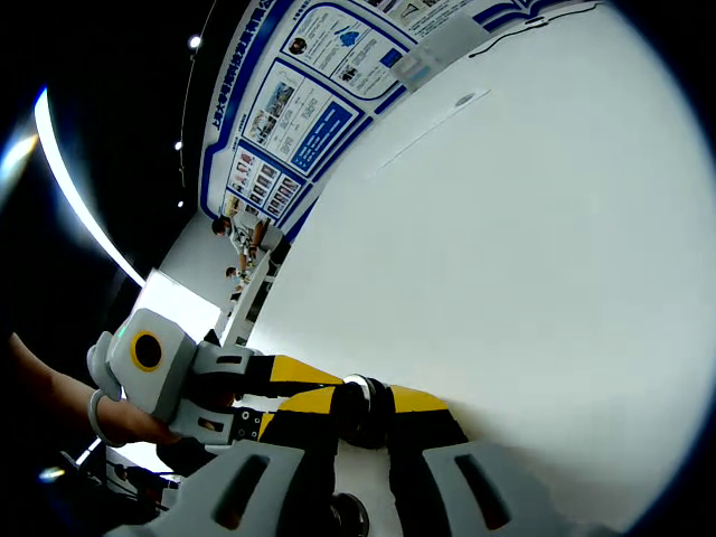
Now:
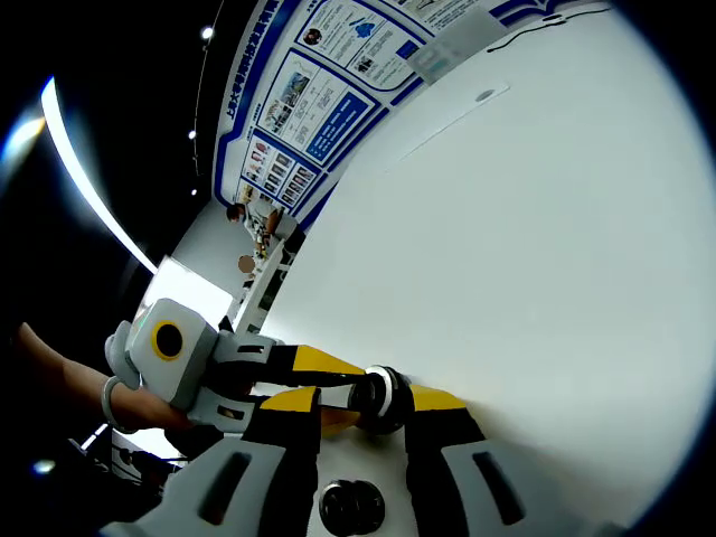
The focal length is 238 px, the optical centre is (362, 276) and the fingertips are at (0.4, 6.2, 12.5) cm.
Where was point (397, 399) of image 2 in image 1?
[374, 406]
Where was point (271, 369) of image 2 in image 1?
[249, 380]
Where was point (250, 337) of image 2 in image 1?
[230, 348]
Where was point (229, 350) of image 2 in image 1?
[208, 361]
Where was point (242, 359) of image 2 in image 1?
[220, 370]
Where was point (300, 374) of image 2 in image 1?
[277, 384]
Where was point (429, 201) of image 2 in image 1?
[408, 209]
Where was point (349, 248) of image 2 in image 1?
[331, 258]
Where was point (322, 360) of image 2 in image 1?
[299, 370]
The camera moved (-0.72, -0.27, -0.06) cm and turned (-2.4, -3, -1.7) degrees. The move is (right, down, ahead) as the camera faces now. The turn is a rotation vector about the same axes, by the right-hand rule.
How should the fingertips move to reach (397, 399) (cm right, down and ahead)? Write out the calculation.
Match in image 1: (374, 406)
Lens distortion: too large to triangulate
Depth: about 11.5 cm
Right of the camera: about 1.9 cm
Down from the camera: about 6.6 cm
From the fingertips = (right, down, depth) - fingertips = (1.9, 6.6, 11.5) - (0.4, 6.2, 12.5) = (1.5, 0.4, -1.0) cm
Between the fingers? yes
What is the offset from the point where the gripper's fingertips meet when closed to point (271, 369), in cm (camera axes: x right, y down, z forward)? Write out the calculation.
Match in image 1: (249, 380)
Lens distortion: too large to triangulate
Depth: about 14.3 cm
Right of the camera: about -6.1 cm
Down from the camera: about 6.3 cm
From the fingertips = (right, down, depth) - fingertips = (-6.1, 6.3, 14.3) - (0.4, 6.2, 12.5) = (-6.5, 0.1, 1.8) cm
Between the fingers? no
